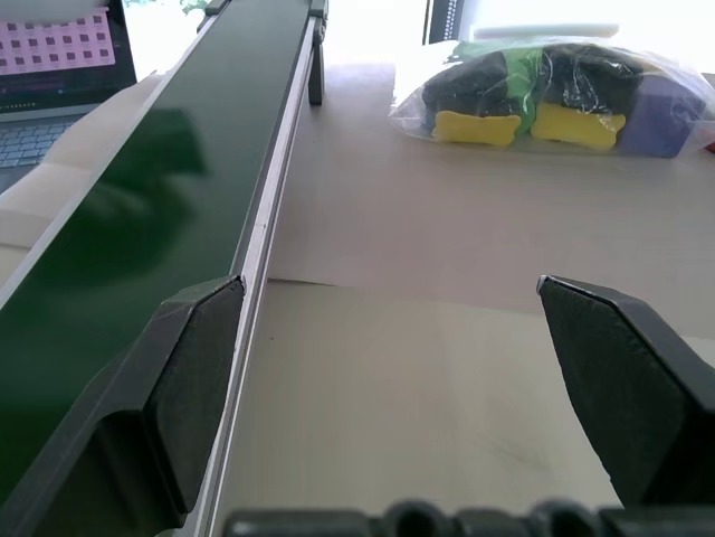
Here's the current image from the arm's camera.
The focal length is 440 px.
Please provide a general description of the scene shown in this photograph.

Two dark gripper fingers extend over a pale, paper-like surface. A long conveyor-like strip with a dark green surface and a metallic edge runs along the left side, with part of a laptop beyond it. A clear plastic bag holding colourful items lies in the background on the right.

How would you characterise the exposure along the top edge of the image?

Parts of the top edge are overexposed and appear washed out to white.

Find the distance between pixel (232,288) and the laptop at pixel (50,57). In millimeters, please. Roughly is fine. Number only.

691

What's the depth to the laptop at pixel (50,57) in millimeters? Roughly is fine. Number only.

587

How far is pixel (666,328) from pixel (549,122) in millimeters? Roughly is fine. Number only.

313

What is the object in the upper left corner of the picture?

A partly visible laptop.

